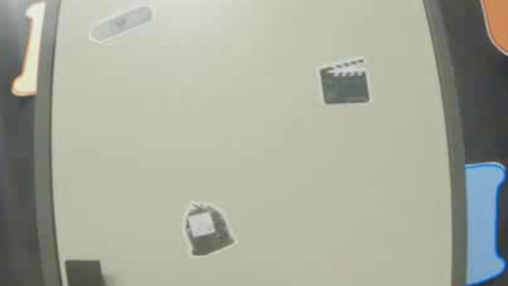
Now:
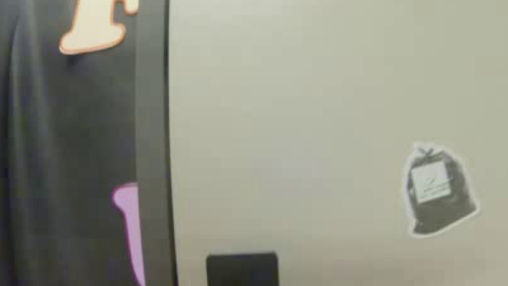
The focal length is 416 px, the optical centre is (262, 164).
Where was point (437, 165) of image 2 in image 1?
[205, 215]
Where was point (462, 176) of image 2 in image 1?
[224, 221]
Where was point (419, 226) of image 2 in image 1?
[195, 251]
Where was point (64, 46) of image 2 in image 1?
[15, 88]
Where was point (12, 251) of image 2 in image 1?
out of view
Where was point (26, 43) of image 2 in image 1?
out of view
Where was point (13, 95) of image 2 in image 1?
out of view
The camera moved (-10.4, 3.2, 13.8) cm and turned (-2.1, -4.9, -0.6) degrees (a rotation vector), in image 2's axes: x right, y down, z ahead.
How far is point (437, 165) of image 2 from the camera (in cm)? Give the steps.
In image 1: (205, 215)
Lens distortion: too large to triangulate
Depth by eye ≈ 19.1 cm
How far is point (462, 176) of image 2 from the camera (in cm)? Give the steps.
In image 1: (224, 221)
Lens distortion: too large to triangulate
Depth by eye ≈ 19.0 cm
